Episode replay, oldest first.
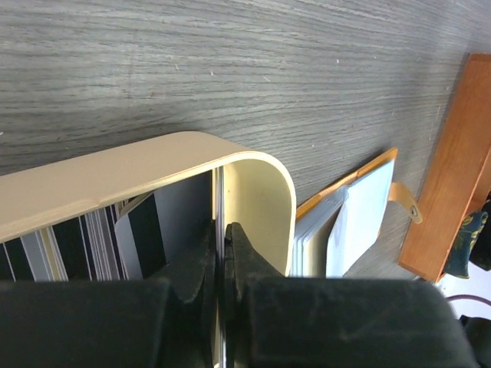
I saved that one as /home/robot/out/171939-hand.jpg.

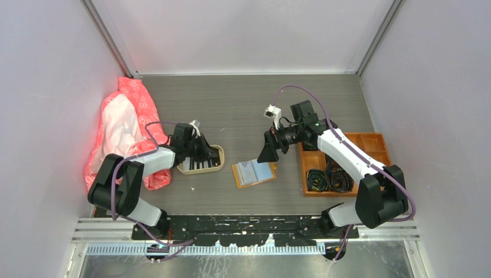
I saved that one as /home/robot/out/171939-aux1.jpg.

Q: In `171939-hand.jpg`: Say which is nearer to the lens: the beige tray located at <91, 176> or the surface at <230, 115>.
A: the beige tray located at <91, 176>
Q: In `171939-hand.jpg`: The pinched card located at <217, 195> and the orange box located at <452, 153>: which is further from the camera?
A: the orange box
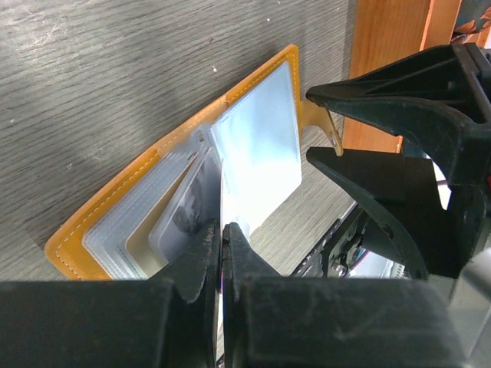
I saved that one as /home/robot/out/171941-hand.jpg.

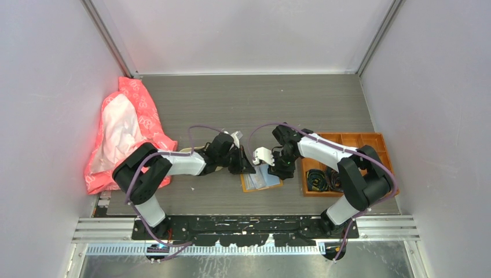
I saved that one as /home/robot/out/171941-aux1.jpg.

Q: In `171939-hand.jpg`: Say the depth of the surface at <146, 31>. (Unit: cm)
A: 11.9 cm
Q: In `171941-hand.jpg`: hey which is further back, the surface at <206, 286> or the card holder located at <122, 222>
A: the card holder located at <122, 222>
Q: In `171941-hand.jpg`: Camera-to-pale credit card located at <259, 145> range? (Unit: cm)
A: 18.0 cm
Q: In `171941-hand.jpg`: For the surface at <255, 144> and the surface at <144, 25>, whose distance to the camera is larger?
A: the surface at <255, 144>
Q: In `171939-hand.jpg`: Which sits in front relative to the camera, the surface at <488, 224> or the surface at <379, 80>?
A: the surface at <379, 80>
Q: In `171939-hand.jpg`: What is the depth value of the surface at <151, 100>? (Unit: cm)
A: 12.9 cm
